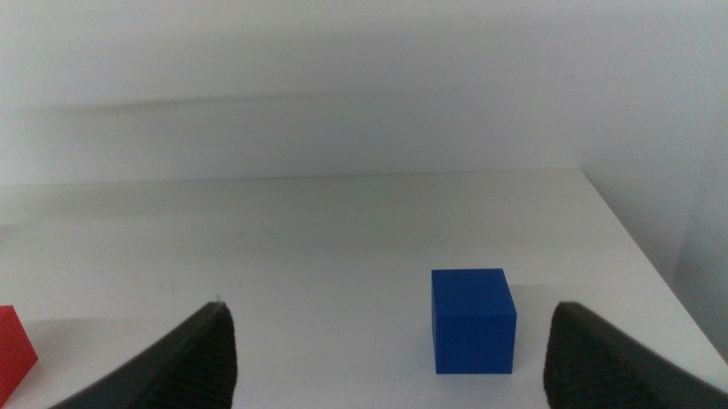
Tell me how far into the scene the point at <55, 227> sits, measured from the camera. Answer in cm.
I'd say 55.2 cm.
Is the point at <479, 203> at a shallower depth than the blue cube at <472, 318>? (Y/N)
N
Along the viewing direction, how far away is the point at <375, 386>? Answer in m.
I'd say 0.346 m.
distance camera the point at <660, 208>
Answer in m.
Estimated at 0.660 m.
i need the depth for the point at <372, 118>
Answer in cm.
It's about 62.7 cm away.
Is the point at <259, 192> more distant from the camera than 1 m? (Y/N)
N
